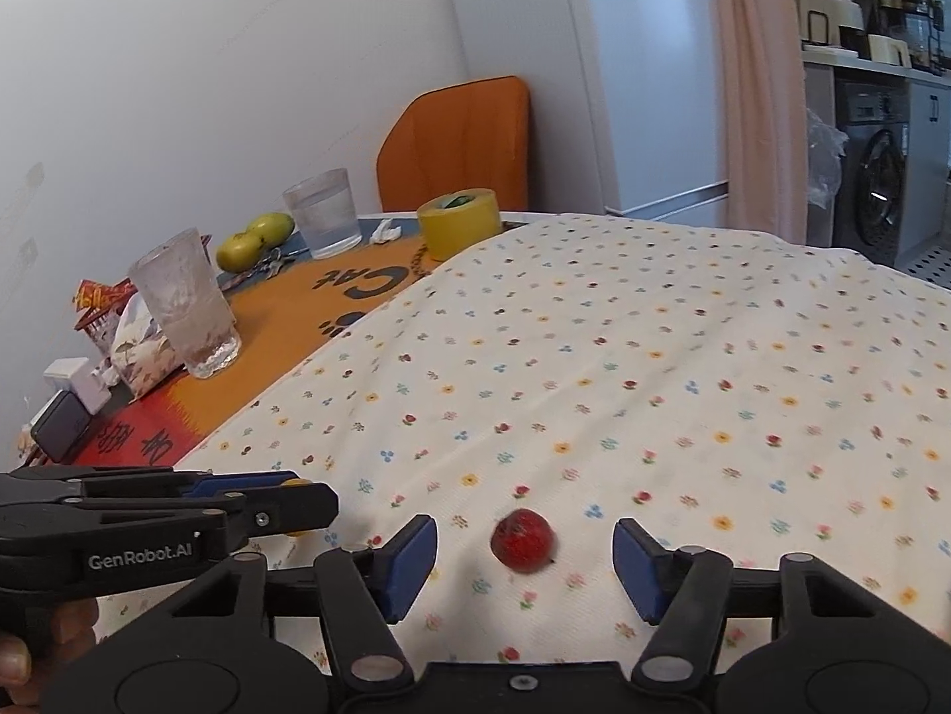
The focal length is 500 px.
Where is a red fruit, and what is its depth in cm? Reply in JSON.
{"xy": [522, 539], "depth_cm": 18.3}
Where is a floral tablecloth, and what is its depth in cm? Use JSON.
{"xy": [675, 368], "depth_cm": 26.3}
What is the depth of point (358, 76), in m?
0.961
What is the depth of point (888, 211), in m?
1.349
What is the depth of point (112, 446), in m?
0.341
